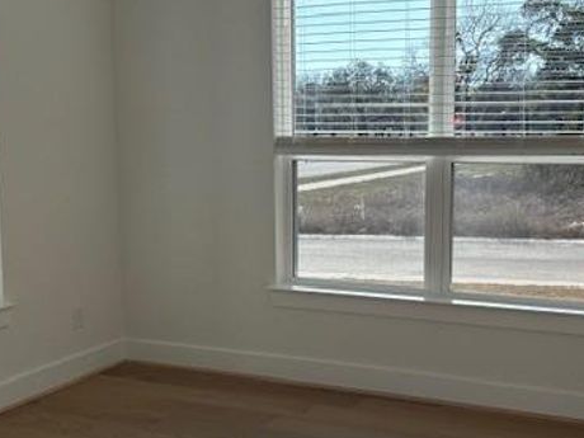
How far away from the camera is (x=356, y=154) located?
3.71m

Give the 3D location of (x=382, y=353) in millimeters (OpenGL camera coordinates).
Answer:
(471, -696, -3735)

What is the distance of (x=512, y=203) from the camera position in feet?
11.2

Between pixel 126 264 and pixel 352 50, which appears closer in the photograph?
pixel 352 50

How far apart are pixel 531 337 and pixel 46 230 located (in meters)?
2.52

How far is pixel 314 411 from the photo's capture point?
3.53 m

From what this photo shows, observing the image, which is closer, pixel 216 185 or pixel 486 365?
pixel 486 365

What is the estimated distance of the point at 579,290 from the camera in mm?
3328

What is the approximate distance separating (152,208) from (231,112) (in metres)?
0.77

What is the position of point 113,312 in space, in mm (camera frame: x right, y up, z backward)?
(-1037, -552, -4424)

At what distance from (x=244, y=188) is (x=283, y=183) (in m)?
0.22

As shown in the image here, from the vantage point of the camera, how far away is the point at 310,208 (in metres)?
3.94

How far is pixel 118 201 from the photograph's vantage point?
4412mm

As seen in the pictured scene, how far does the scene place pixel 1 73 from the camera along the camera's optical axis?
3.65 metres

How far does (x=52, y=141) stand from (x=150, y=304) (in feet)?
3.57

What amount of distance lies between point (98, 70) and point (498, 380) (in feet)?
8.98

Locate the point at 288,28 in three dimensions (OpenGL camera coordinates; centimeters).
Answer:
(-1, 99, -382)

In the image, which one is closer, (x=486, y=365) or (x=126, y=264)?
(x=486, y=365)

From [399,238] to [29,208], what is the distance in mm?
1873

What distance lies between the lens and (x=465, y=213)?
352cm

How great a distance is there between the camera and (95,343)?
4.31 metres
